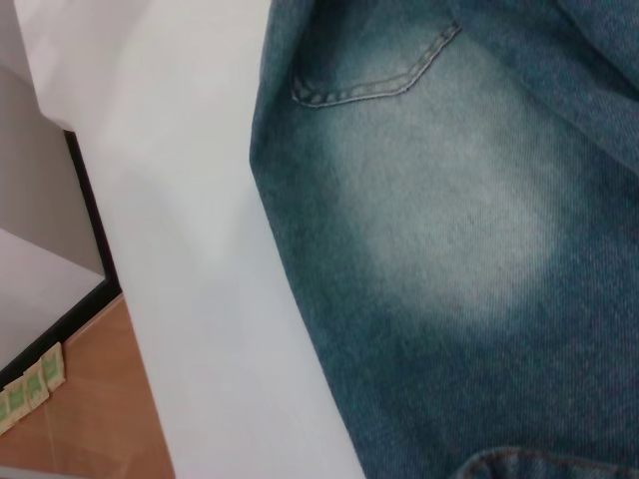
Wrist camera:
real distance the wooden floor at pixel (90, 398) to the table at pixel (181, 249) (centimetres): 116.1
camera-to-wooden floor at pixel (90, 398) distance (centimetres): 134.4
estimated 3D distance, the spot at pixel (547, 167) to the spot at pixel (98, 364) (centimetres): 132.0
